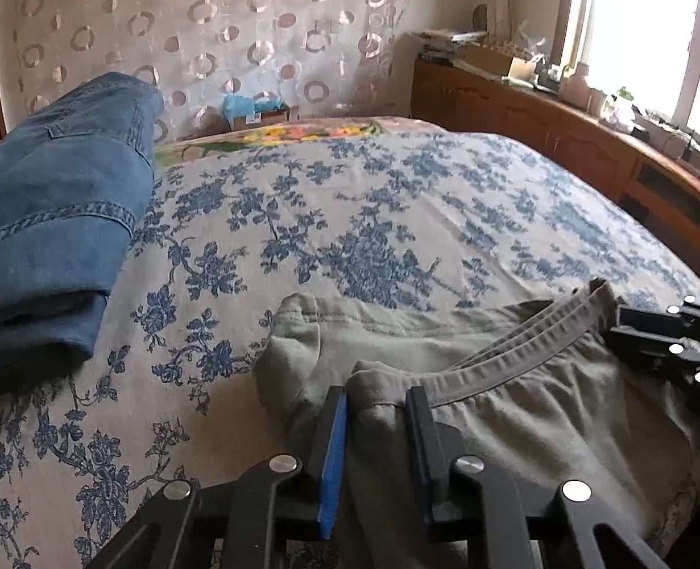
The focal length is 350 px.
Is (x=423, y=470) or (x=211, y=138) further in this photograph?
(x=211, y=138)

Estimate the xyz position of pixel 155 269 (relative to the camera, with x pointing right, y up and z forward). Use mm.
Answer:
(-127, 12, 205)

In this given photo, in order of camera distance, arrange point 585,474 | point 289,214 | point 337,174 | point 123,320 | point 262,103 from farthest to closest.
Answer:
point 262,103, point 337,174, point 289,214, point 123,320, point 585,474

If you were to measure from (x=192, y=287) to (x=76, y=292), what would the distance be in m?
0.075

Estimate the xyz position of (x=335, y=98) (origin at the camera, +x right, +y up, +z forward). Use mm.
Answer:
(-95, 1039, 1774)

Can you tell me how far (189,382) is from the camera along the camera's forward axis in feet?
0.478

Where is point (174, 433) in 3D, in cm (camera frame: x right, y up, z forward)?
(-7.6, -6.1, 12.6)

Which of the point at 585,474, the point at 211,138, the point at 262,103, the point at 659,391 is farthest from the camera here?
the point at 262,103

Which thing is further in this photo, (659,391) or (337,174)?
(337,174)

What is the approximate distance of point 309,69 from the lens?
64.21 inches

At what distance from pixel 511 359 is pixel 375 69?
2.032 m

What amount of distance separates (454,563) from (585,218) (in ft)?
1.088

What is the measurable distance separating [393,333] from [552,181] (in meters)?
0.321

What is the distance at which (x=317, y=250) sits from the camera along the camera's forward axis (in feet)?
0.730

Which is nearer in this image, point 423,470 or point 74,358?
point 423,470

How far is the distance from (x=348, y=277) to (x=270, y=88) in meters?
1.823

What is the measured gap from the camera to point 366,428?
104 mm

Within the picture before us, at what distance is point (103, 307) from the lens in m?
0.160

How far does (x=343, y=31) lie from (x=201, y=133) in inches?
36.55

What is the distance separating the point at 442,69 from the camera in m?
1.648

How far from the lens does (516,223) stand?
0.266 m

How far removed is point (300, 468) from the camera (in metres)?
0.071

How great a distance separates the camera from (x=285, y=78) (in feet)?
5.339
